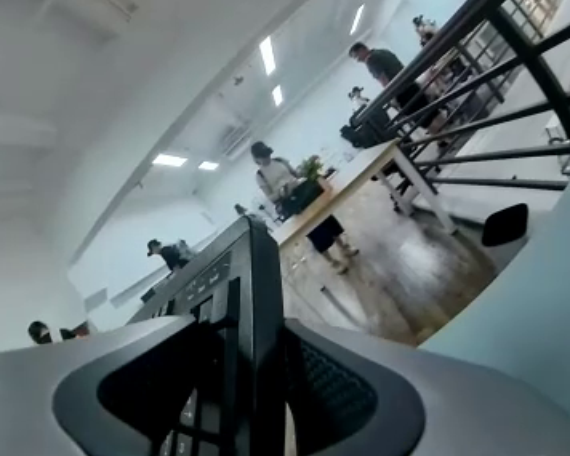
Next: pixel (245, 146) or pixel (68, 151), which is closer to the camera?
Pixel (68, 151).
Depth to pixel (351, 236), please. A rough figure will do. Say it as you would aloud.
Two hundred sixty-six centimetres.
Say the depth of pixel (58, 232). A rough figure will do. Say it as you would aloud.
Two hundred twenty-nine centimetres.
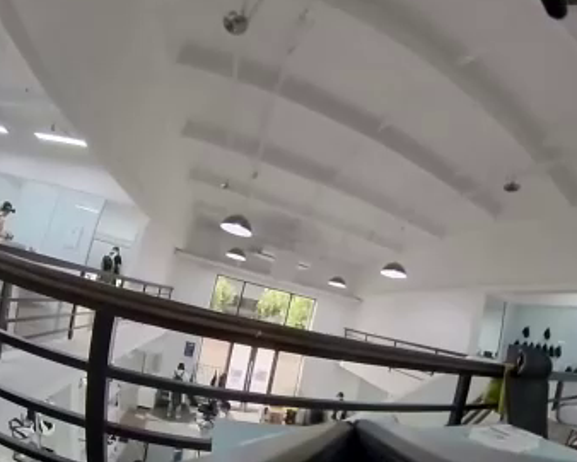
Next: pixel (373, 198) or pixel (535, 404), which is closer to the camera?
Pixel (535, 404).
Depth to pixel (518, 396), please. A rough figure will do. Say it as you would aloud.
Sixty-nine centimetres.
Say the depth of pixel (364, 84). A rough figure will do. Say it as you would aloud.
Two hundred seventy-eight centimetres.
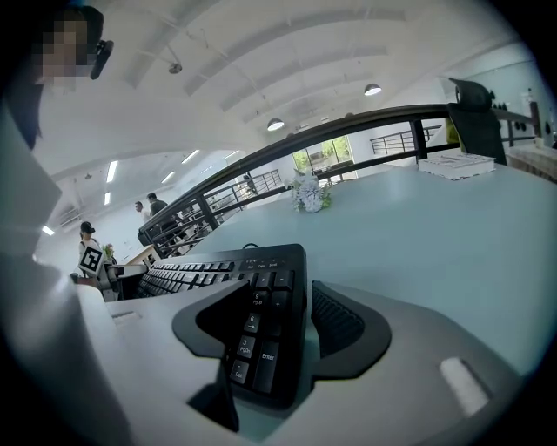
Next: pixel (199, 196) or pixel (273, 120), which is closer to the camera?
Pixel (199, 196).
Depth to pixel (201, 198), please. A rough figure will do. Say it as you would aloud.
Eighty-six centimetres.
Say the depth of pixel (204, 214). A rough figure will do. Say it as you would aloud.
Ninety-one centimetres.
